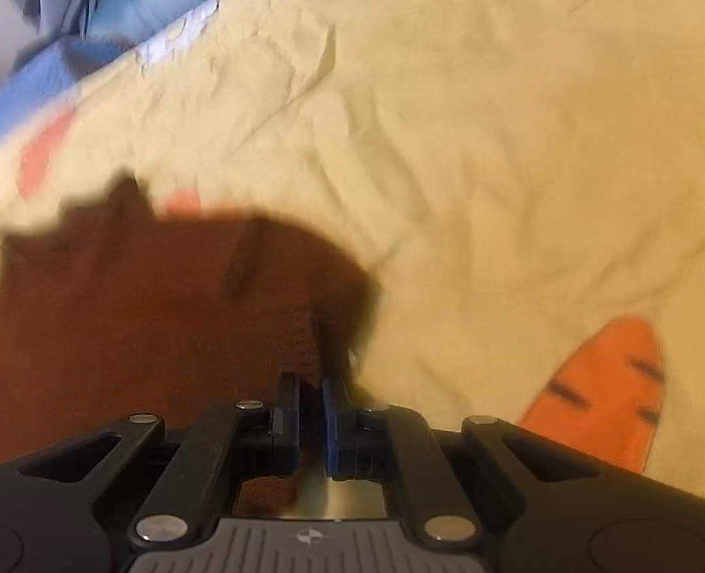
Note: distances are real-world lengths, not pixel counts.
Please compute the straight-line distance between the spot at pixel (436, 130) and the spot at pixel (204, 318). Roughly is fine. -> approximately 13 centimeters
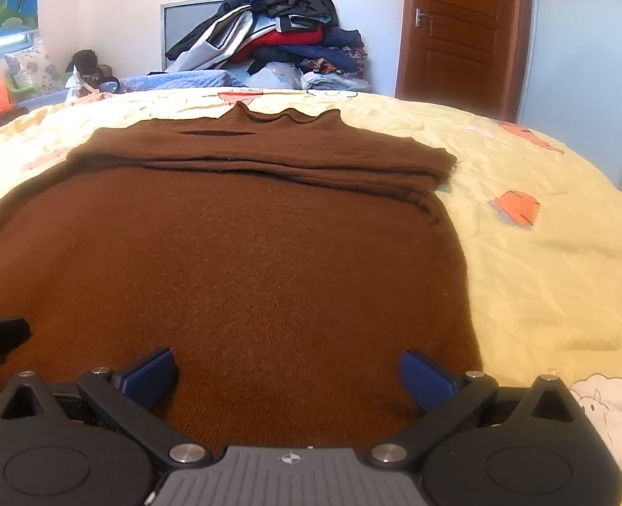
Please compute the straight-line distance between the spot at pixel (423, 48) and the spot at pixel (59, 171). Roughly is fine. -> approximately 251 centimeters
